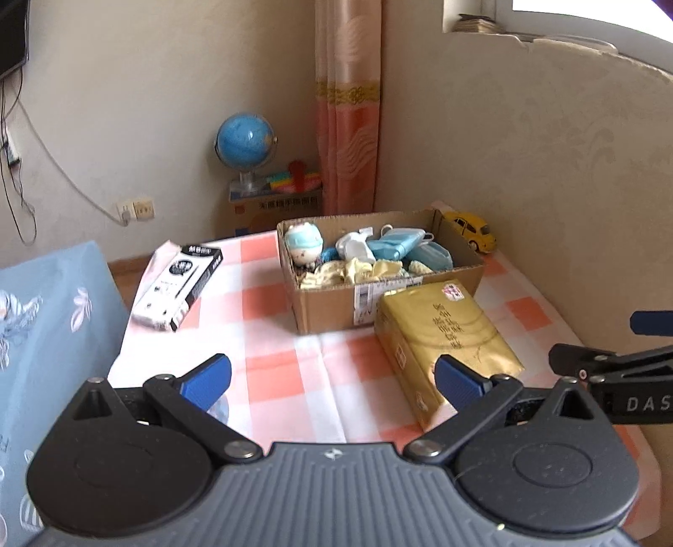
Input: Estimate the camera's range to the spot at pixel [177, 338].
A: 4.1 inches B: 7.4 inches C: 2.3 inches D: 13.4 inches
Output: D: 13.4 inches
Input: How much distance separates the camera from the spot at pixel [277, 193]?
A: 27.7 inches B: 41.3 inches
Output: B: 41.3 inches
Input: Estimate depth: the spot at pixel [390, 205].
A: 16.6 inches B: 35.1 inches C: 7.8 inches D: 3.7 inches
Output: B: 35.1 inches
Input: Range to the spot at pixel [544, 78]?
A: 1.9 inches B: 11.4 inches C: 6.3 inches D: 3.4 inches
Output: B: 11.4 inches
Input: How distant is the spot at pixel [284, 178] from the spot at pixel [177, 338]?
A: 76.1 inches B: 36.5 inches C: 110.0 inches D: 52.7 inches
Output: B: 36.5 inches
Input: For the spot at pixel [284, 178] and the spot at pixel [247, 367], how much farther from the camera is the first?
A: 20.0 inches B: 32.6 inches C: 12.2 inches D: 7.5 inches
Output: B: 32.6 inches
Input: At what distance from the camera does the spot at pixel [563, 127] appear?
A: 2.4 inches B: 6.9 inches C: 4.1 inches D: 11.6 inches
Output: D: 11.6 inches
